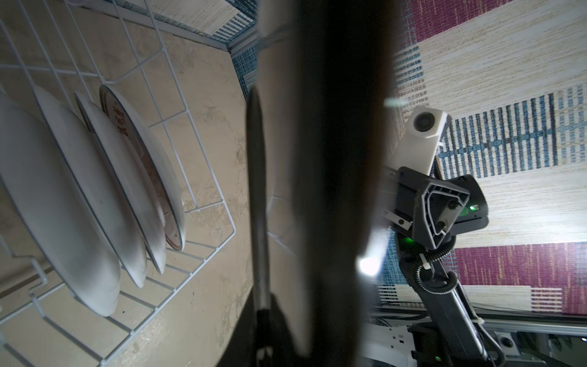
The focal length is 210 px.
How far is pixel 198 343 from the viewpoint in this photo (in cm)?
37.6

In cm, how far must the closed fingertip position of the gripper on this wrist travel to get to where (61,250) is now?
13.3

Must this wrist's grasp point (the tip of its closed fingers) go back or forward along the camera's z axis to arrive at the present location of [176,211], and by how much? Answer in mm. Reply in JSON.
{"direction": "forward", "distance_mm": 104}

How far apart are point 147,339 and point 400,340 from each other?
1.546 feet

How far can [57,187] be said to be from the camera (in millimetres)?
123

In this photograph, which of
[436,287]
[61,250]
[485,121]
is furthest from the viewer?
[485,121]

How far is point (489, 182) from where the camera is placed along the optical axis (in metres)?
0.543

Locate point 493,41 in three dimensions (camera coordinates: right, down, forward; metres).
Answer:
(0.481, -0.288, 0.464)

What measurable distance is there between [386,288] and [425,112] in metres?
0.719

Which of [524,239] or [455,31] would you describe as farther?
[524,239]

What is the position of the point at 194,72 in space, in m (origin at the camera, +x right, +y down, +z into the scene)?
(-0.213, -0.239, 0.502)

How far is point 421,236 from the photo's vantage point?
0.203 m

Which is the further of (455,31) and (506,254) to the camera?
(506,254)

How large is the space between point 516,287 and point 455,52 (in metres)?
0.649

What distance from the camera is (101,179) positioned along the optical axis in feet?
0.483

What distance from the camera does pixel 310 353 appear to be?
0.067 meters

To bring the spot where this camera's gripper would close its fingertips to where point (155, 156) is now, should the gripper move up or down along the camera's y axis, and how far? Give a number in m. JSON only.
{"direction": "up", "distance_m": 0.068}

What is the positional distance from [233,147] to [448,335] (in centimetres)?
58.0

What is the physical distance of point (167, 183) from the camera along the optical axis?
7.49 inches

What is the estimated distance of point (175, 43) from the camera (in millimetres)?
468

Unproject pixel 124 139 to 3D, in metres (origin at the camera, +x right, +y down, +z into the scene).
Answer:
(-0.134, -0.030, 0.175)

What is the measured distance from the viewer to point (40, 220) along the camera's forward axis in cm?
11.5

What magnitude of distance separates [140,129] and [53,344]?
0.255m

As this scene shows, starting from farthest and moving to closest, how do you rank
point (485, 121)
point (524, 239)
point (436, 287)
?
point (524, 239) > point (485, 121) > point (436, 287)

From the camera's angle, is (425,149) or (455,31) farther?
(455,31)

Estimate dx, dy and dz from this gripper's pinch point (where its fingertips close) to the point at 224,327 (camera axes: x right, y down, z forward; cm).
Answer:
(-12.0, 24.6, 33.9)

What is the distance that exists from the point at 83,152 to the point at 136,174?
1.41 inches
